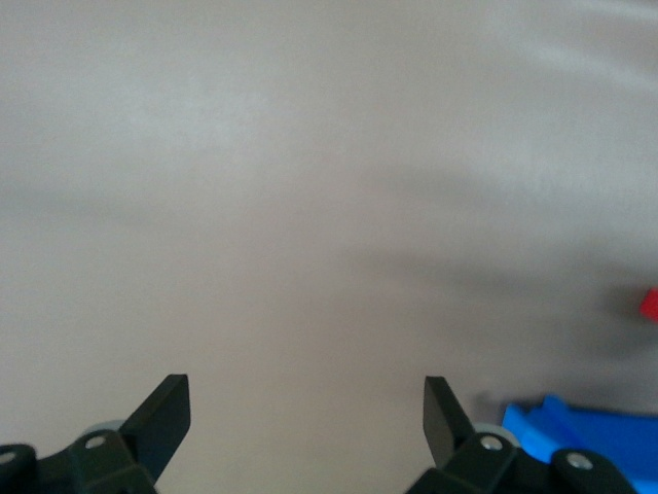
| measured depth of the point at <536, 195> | 47.7 cm |
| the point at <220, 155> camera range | 46.8 cm |
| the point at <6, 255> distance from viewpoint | 49.8 cm |
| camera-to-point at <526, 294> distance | 50.5 cm |
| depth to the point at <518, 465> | 10.0 cm |
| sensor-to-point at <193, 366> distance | 53.0 cm |
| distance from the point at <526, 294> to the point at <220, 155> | 41.7 cm |
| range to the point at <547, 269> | 49.8 cm |
